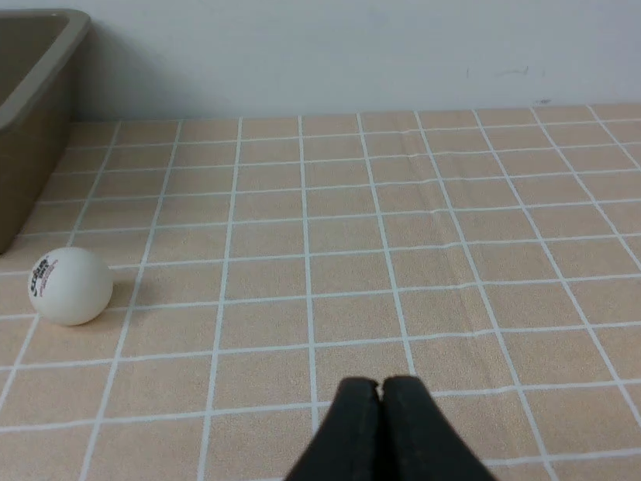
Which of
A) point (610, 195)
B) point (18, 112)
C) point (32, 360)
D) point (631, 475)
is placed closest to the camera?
point (631, 475)

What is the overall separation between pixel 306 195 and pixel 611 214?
19.9 cm

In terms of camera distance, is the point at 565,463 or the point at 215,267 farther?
the point at 215,267

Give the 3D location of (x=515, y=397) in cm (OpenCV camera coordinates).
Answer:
(9.0, 7.2, 31.8)

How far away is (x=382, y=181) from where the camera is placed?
1.605 ft

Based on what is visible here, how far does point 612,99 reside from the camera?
583 millimetres

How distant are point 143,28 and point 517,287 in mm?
354

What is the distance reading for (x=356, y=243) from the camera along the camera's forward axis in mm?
428

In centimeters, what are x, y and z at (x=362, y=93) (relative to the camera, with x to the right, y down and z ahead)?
(3.5, -12.2, 58.3)

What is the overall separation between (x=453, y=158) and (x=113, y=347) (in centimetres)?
27.8

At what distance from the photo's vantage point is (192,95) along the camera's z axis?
1.920ft

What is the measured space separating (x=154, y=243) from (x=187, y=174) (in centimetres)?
8.8

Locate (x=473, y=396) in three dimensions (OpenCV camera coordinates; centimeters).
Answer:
(7.0, 7.2, 32.0)

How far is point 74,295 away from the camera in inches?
13.99

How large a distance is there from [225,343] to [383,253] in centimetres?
11.3

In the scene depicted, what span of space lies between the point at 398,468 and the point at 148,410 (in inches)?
9.94

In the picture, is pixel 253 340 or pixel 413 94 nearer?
pixel 253 340

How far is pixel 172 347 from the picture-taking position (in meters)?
0.359

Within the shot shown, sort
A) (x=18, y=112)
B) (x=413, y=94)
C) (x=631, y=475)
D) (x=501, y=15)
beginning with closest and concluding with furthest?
(x=631, y=475), (x=18, y=112), (x=501, y=15), (x=413, y=94)

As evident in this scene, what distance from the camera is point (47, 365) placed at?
35.3 centimetres

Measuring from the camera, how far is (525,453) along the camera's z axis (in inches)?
11.51

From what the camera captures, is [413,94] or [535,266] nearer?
[535,266]

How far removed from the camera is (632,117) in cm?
55.7
